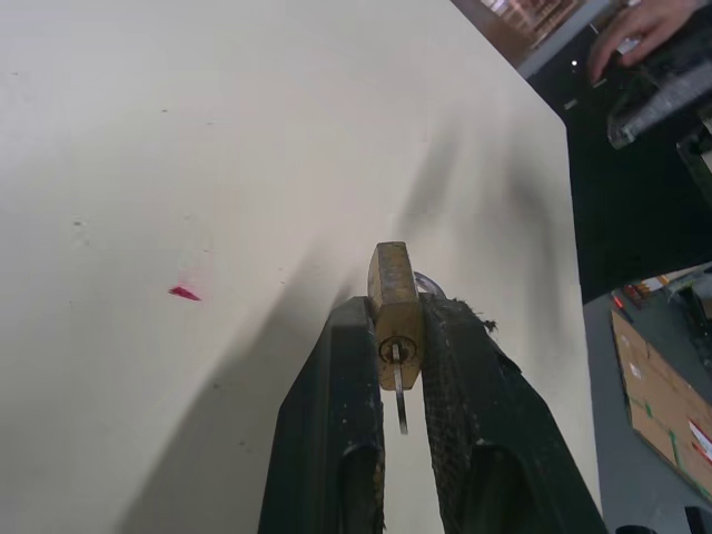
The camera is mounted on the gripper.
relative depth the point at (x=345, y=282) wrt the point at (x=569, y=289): -12.7 centimetres.
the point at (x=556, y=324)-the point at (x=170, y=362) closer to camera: The point at (x=170, y=362).
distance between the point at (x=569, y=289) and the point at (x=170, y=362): 25.1 centimetres.
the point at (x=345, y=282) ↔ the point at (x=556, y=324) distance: 14.9 centimetres.
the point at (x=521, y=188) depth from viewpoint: 31.0 centimetres.
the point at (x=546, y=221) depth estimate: 31.1 centimetres.
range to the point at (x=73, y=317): 9.4 centimetres.
